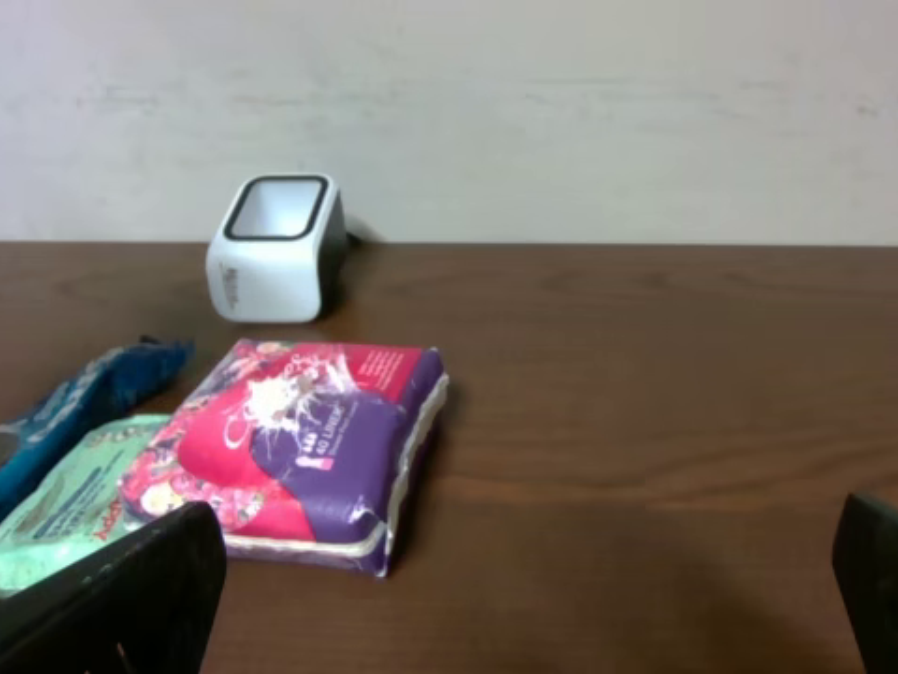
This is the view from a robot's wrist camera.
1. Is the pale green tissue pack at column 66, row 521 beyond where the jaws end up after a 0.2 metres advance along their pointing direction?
no
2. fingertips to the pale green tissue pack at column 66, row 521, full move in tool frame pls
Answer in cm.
Move the gripper 20.6 centimetres to the left, 11.8 centimetres down and 13.8 centimetres forward.
